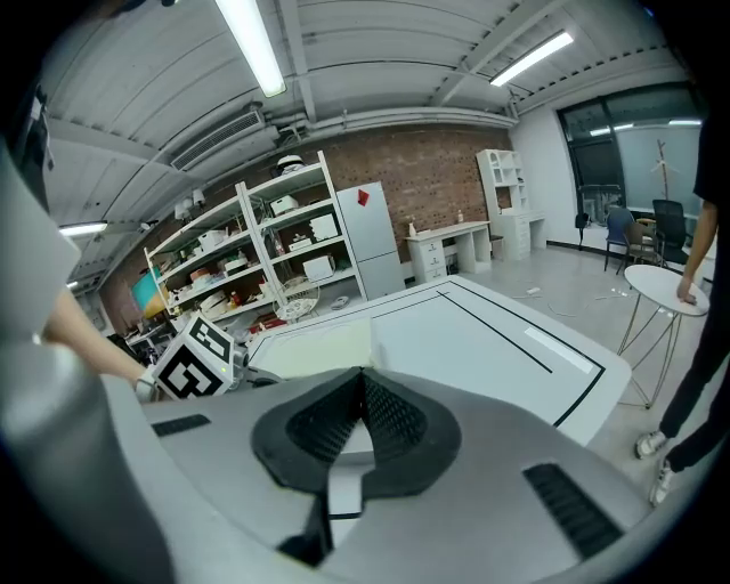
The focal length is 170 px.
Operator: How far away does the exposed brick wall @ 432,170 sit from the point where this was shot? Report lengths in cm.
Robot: 239
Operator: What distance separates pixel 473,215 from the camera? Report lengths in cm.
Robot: 268
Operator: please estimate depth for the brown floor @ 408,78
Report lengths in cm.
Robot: Not in this picture.
